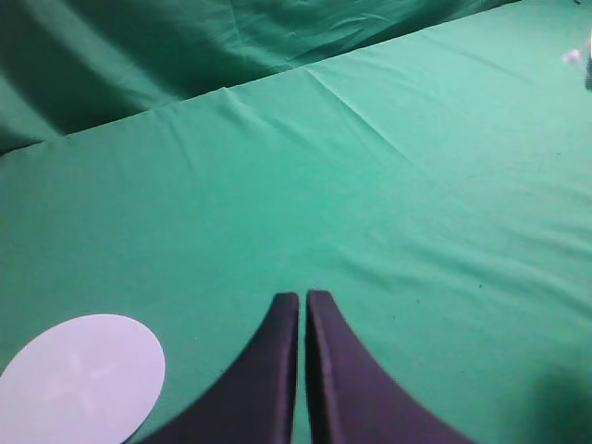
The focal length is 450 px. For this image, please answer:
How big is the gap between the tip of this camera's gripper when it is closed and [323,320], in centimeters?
2.3

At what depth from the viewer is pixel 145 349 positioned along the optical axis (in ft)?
1.175

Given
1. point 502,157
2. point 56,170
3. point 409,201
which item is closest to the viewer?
point 409,201

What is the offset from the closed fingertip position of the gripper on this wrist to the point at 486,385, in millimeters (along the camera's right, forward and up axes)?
(127, 192, -90)

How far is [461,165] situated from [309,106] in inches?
9.02

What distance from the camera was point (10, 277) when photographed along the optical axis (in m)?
0.441

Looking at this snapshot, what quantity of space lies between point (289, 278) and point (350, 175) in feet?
0.514

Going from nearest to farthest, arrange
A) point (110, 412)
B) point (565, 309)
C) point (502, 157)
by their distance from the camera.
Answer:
1. point (110, 412)
2. point (565, 309)
3. point (502, 157)

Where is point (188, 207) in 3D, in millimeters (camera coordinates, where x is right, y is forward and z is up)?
(-117, 493, -2)

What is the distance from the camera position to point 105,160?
0.583 metres

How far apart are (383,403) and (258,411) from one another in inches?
0.76

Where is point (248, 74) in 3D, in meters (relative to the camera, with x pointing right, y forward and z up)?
(-0.078, 0.743, 0.215)

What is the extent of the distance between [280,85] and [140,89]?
208 millimetres

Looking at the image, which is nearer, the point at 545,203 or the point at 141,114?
the point at 545,203

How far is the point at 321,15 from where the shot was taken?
740mm

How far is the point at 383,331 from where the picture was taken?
1.153 feet

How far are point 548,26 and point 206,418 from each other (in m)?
0.867

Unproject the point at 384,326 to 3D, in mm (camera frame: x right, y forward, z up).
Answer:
(68, 354, -94)

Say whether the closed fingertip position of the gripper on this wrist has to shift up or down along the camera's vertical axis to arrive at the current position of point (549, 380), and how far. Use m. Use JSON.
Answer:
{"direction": "down", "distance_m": 0.086}

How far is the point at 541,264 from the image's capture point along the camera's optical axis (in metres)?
0.383

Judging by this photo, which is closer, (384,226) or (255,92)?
(384,226)

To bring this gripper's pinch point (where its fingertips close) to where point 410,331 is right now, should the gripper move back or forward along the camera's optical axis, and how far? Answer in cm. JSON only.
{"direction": "forward", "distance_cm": 22.8}

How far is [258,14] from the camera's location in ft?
2.272

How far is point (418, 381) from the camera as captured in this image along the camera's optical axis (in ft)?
1.048

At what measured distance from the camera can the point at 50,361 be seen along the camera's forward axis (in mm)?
351

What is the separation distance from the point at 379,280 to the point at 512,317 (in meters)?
0.104

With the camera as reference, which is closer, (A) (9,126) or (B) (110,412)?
(B) (110,412)
